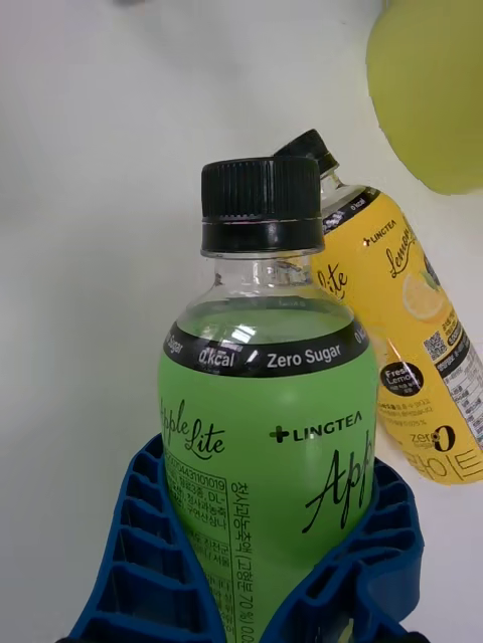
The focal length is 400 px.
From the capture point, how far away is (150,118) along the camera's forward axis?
0.197 metres

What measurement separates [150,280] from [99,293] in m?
0.025

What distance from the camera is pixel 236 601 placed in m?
0.150

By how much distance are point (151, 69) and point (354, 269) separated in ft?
0.476

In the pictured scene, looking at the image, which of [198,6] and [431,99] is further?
[431,99]

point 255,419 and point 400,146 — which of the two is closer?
point 255,419

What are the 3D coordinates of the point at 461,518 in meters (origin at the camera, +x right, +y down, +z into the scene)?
(0.163, 0.145, 0.287)

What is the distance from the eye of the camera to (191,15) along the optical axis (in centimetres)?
21.5

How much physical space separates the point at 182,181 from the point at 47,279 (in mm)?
83

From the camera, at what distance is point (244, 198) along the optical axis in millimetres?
136

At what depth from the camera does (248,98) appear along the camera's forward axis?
22.8 centimetres

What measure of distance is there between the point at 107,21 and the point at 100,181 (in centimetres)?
8.2

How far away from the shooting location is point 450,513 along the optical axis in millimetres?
281

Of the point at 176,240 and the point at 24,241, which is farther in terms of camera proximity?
the point at 176,240

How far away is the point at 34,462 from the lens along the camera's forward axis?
158mm

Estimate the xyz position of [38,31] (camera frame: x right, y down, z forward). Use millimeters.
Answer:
(-90, -130, 175)

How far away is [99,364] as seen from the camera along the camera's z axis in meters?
0.174
